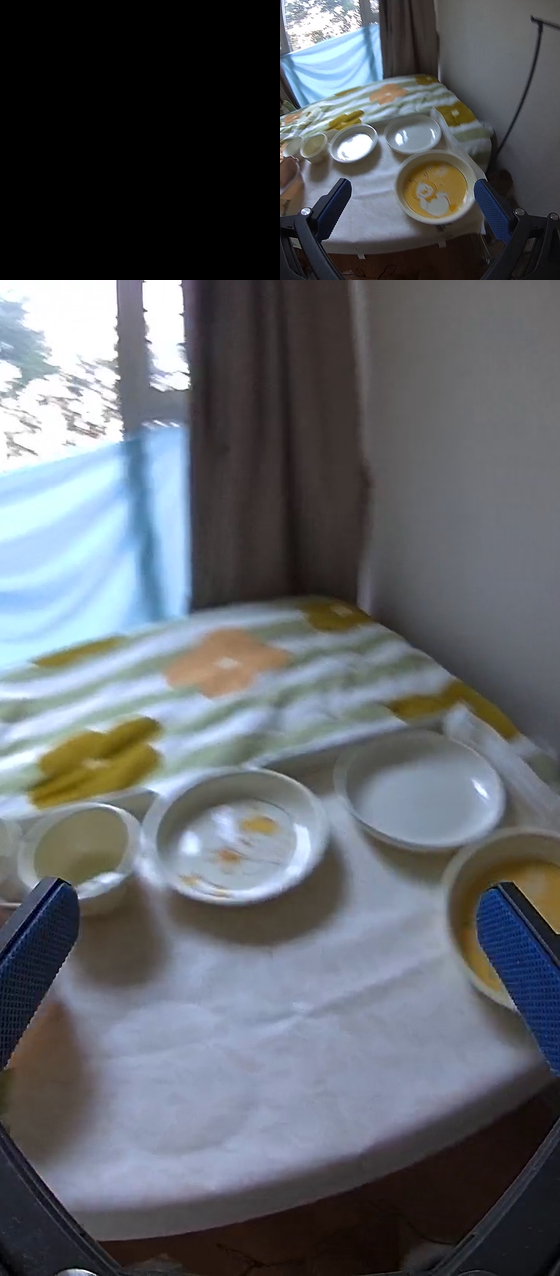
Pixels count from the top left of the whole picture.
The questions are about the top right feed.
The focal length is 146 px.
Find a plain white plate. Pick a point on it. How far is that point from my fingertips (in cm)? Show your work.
Where the fingertips would meet: at (413, 178), depth ≈ 12.9 cm
Plain white plate: at (413, 133), depth ≈ 51.4 cm
Ahead = object depth - fingertip depth = 51.4 - 12.9 = 38.5 cm
Right of the fingertips ≈ 0.3 cm
Down from the fingertips ≈ -5.1 cm
Straight-line distance = √(ahead² + right² + down²) = √(38.5² + 0.3² + (-5.1)²) = 38.8 cm
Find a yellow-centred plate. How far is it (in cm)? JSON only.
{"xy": [435, 188], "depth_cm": 35.2}
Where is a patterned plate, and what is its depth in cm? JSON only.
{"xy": [353, 142], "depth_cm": 50.7}
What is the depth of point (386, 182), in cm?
38.6
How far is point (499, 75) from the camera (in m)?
0.704
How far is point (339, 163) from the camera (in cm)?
44.2
